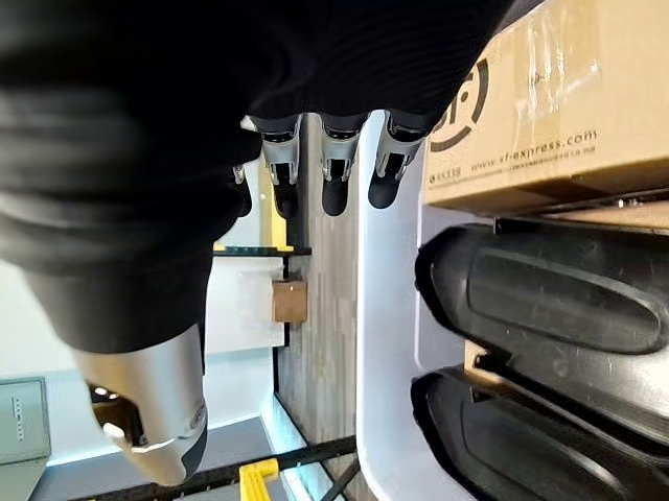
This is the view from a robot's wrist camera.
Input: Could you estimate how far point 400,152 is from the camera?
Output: about 0.140 m
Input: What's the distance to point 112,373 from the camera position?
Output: about 0.065 m
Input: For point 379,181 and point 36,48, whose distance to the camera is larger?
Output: point 379,181
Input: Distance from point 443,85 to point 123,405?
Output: about 0.104 m
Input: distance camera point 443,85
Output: about 0.082 m
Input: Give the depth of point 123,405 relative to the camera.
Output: about 0.069 m
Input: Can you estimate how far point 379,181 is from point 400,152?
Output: about 0.023 m
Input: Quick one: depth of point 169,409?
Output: about 0.074 m
